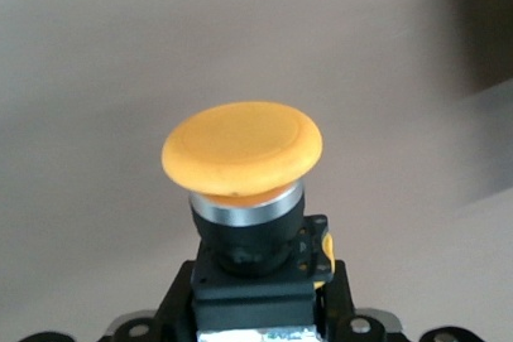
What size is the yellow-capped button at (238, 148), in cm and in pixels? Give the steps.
True size ≈ 3.8 cm
Edge pixels: (163, 148), (321, 148)
Size in pixels = 321 − 163 = 158 px
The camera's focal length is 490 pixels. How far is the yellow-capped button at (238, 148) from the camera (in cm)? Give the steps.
Distance from the camera = focal length × true size / size in pixels = 490 × 3.8 / 158 = 11.8 cm
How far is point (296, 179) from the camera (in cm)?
11.8
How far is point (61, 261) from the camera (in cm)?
27.3
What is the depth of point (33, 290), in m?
0.278
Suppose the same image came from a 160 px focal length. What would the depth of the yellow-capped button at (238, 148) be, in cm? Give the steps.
Distance from the camera = focal length × true size / size in pixels = 160 × 3.8 / 158 = 3.8 cm
